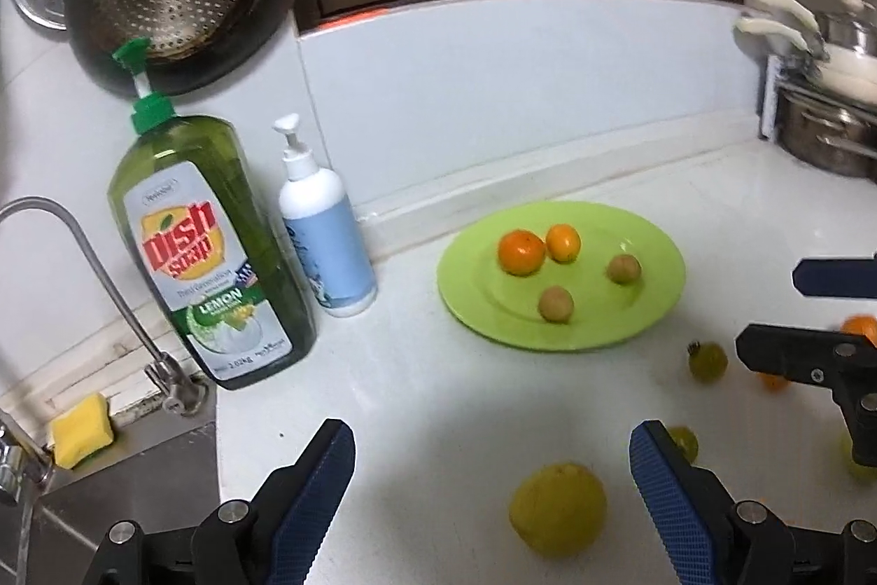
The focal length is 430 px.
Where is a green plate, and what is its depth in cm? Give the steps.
Location: (495, 302)
Edge pixels: (437, 276), (684, 276)
Span in pixels = 684 - 437 = 247 px
True span ≈ 21.6 cm
Distance = focal length * true span / span in pixels = 430 * 21.6 / 247 = 37.6 cm
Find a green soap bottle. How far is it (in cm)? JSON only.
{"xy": [191, 223], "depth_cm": 23.5}
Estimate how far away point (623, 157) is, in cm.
52.6
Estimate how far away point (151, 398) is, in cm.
33.6
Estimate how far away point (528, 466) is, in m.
0.251
